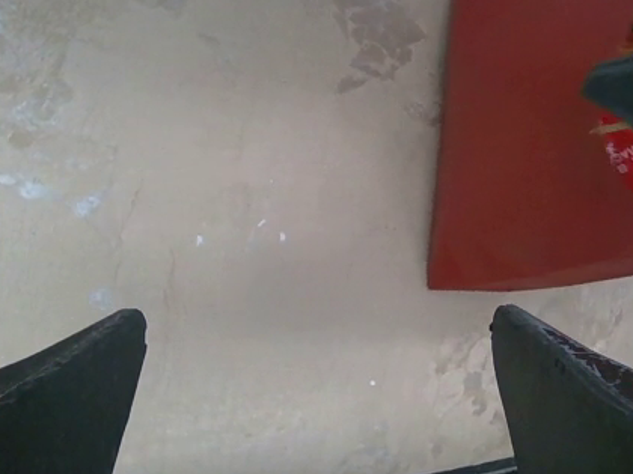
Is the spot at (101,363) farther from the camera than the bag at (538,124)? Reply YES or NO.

NO.

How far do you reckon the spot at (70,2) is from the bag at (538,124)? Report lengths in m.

Straight line: 0.368m.

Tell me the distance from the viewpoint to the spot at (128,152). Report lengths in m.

Depth: 0.448m.

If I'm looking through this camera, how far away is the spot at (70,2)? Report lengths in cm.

Approximately 42.7cm.

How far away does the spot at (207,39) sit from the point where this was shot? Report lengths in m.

I'd say 0.471m.

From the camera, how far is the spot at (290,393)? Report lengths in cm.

About 51.2cm.

